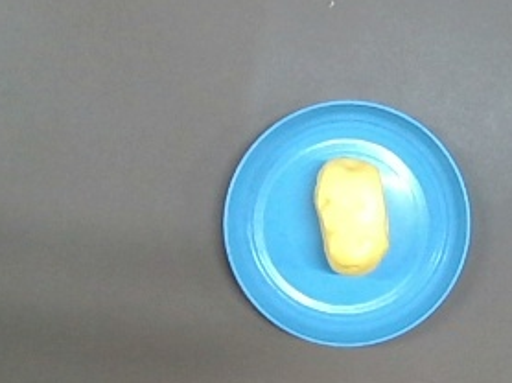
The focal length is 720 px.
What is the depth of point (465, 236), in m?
0.579
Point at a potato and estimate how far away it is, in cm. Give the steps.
Pixel: (349, 216)
Endpoints: (344, 159), (361, 276)
Size in pixels = sqrt((361 - 344)^2 + (276 - 159)^2) = 118 px
True size: about 9.1 cm
Distance = focal length * true size / size in pixels = 720 * 9.1 / 118 = 55.5 cm
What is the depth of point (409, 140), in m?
0.579
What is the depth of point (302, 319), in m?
0.584
